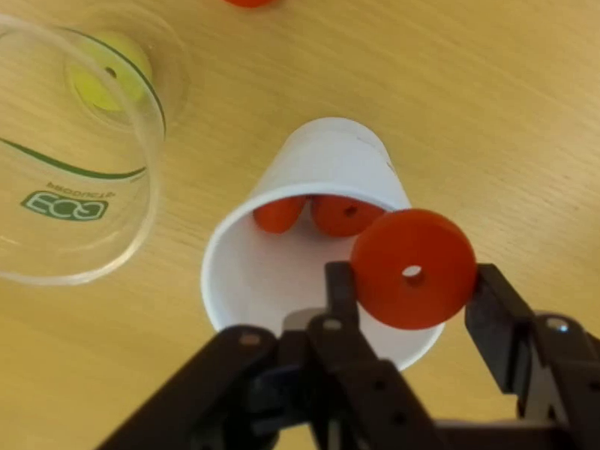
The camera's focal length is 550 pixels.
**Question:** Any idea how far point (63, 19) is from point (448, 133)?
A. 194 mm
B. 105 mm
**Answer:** A

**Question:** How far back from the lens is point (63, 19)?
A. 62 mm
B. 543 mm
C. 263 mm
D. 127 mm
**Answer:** C

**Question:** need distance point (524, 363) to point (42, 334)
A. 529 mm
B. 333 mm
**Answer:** B

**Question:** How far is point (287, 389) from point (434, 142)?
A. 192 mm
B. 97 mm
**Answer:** A

